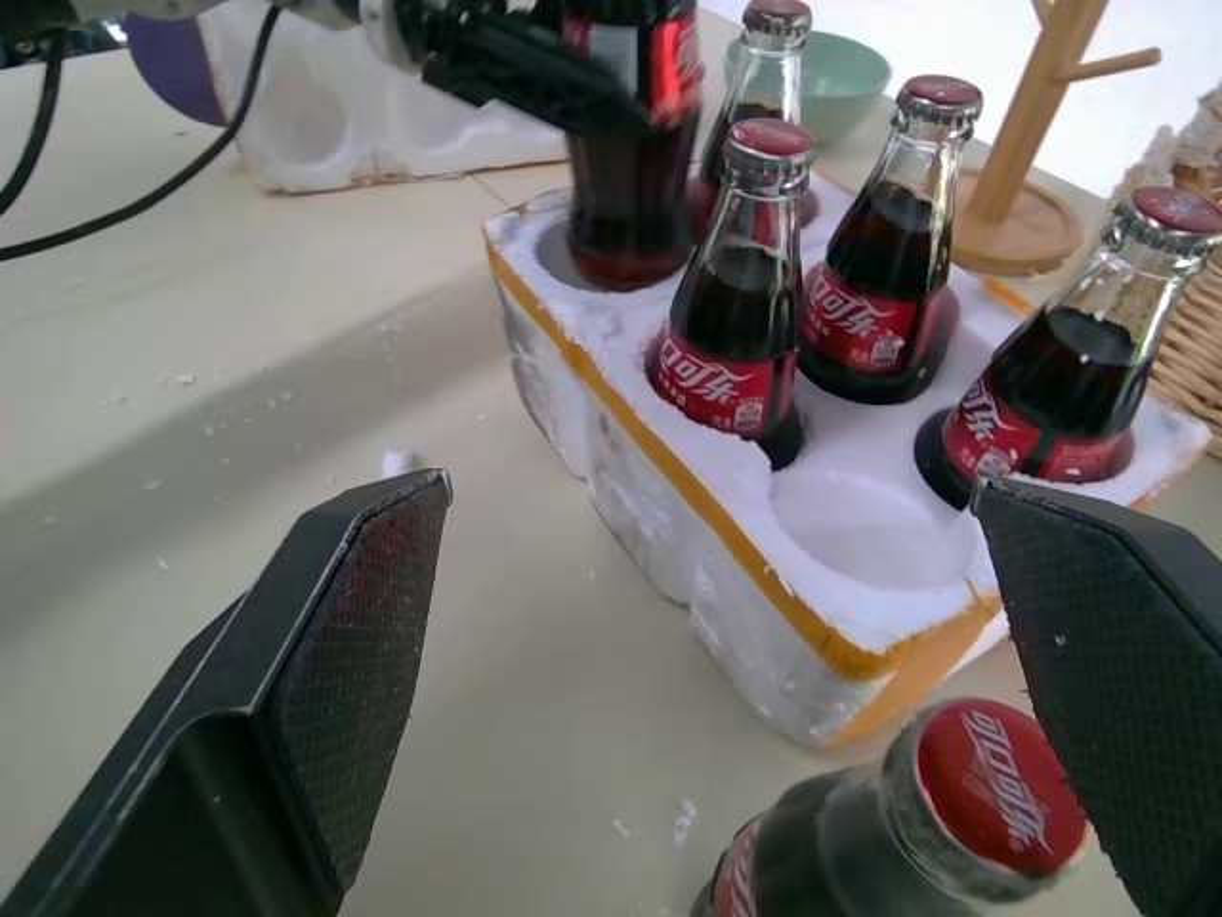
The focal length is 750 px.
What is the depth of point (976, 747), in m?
0.115
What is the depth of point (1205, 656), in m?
0.061
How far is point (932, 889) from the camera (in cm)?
12.0
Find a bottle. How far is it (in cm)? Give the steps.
Location: (881, 316)
Opposite edges: (870, 402), (906, 84)
Size in the image = sqrt((906 - 870)^2 + (402 - 84)^2) = 320 px
True size ≈ 11.3 cm
Depth = focal length * true size / size in the image = 750 * 11.3 / 320 = 26.5 cm
